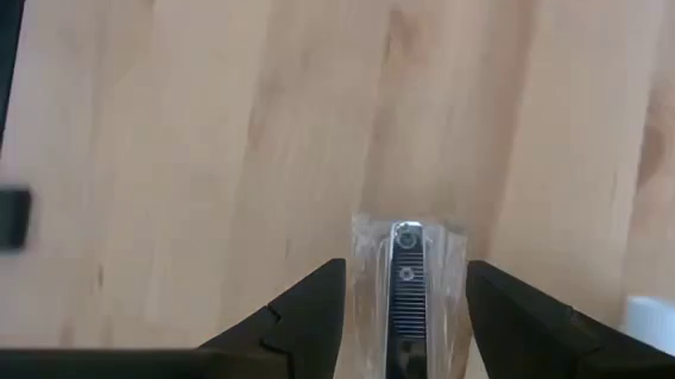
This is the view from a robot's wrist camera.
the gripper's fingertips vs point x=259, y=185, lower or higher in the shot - lower
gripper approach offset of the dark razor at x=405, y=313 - 1 cm
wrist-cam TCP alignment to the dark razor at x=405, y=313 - left 0 cm; down 2 cm
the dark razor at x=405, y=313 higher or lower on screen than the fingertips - lower
